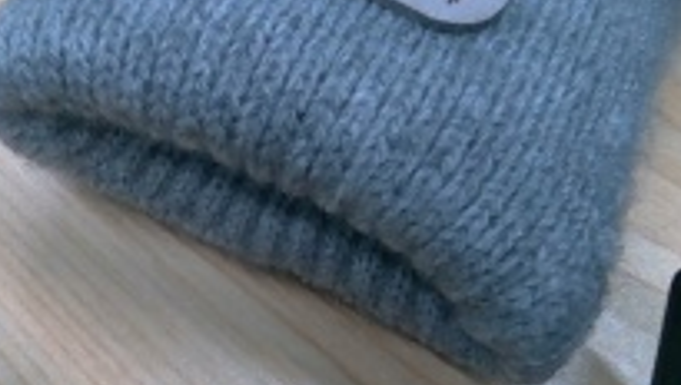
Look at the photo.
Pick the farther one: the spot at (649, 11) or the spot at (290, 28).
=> spot at (649, 11)
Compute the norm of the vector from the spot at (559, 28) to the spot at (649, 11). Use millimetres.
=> 17
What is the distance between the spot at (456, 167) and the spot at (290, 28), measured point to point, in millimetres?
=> 25
